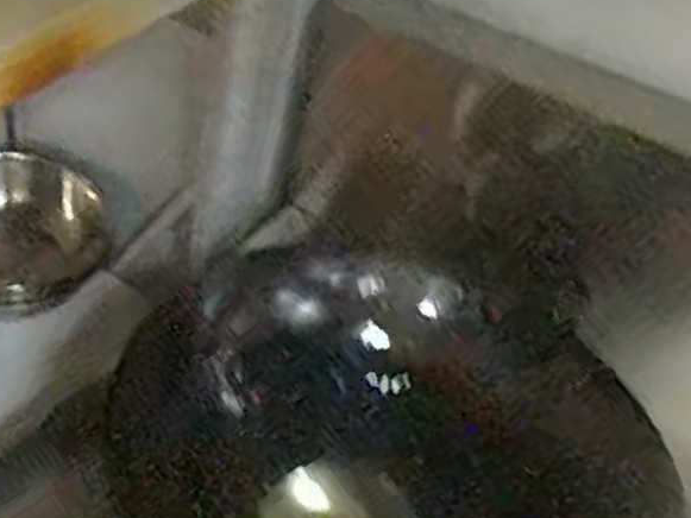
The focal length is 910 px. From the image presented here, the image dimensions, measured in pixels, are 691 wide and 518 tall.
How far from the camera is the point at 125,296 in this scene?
104.3 cm

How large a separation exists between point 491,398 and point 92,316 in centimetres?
49.4

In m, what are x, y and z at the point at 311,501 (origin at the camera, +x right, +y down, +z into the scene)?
(-0.029, 0.194, 0.719)

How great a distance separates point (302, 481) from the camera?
0.723 m

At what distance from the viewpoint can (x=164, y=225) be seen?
3.468ft

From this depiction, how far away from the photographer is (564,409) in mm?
758

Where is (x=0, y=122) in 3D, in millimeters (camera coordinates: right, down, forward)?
(-449, -180, 1143)

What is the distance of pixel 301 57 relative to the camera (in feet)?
3.190

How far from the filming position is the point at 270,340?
0.759m

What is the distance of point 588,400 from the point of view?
0.757m

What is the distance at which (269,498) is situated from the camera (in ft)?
2.357

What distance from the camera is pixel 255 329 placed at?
0.756 m

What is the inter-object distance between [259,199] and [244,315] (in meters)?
0.320

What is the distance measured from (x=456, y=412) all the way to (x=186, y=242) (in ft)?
1.407

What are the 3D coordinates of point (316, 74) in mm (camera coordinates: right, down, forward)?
(-36, -191, 982)
